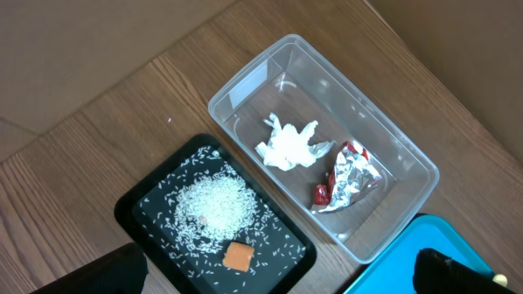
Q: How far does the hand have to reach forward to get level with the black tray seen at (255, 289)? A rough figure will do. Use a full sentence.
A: The black tray seen at (255, 289) lies ahead of the gripper tips, along the gripper axis, by 9 inches.
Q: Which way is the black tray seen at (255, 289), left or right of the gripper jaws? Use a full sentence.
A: From the hand's current position, the black tray seen at (255, 289) is to the left.
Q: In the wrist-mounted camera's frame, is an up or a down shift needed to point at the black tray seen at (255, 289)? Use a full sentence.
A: Per the wrist feed, pointing the jaws at the black tray seen at (255, 289) needs a move down.
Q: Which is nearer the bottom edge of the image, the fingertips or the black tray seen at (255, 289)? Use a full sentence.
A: The black tray seen at (255, 289) is closer to the bottom edge than the fingertips.
